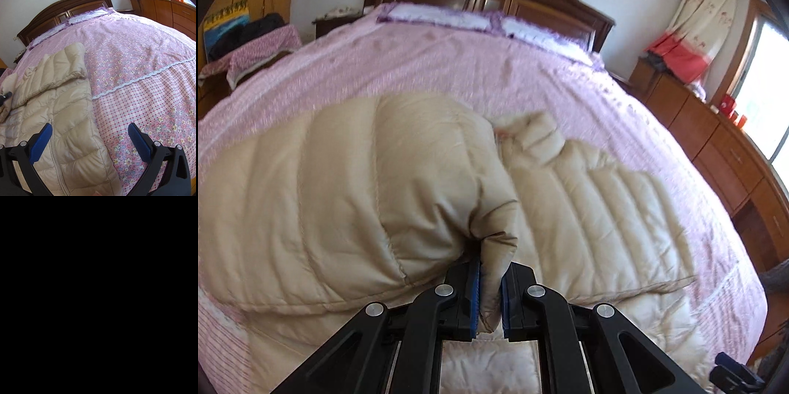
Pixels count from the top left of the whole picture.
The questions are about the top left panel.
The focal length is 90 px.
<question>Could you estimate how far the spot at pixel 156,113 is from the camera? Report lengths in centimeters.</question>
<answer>It's 13 cm away.</answer>
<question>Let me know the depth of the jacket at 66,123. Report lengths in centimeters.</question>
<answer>Depth: 14 cm.</answer>
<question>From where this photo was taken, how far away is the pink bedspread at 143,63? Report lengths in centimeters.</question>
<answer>20 cm, roughly.</answer>
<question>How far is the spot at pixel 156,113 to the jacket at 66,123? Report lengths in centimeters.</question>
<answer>roughly 15 cm</answer>
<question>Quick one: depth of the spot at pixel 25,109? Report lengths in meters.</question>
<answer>Close to 0.21 m.</answer>
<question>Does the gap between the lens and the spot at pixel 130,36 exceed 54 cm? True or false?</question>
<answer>False</answer>
